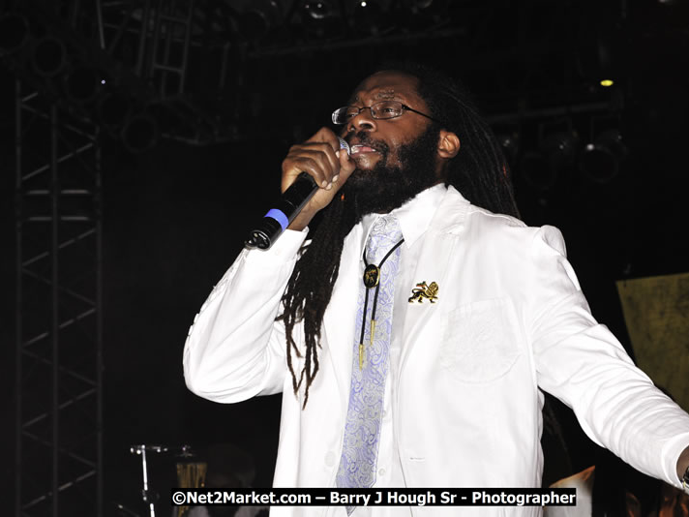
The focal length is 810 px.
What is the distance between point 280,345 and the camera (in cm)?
195

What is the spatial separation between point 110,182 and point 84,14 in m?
1.99

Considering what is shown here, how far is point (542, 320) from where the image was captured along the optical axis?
5.32 feet

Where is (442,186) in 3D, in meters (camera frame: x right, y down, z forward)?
(0.25, -0.18, 2.08)

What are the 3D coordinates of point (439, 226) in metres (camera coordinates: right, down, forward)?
(0.22, -0.08, 1.90)

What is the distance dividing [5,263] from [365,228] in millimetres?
4955

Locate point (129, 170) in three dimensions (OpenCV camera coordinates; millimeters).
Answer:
(-1908, -776, 7234)

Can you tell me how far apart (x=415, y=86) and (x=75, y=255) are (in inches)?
203

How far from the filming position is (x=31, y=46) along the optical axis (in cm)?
523

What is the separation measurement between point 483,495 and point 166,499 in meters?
5.19

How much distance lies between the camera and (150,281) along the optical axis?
289 inches

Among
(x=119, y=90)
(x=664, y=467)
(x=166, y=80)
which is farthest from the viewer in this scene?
(x=166, y=80)

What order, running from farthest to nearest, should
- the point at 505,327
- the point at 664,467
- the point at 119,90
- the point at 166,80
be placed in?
the point at 166,80
the point at 119,90
the point at 505,327
the point at 664,467

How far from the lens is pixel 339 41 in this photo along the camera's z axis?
6427 mm

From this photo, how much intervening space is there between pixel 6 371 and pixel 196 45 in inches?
116

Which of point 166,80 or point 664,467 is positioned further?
point 166,80

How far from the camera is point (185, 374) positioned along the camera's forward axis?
1.87 m

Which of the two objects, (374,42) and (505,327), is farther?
(374,42)

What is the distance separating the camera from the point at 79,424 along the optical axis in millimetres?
6620

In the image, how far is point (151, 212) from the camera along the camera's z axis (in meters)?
7.32

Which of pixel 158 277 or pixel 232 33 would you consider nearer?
pixel 232 33

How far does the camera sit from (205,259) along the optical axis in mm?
7356

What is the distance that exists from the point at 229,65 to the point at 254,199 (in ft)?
4.24
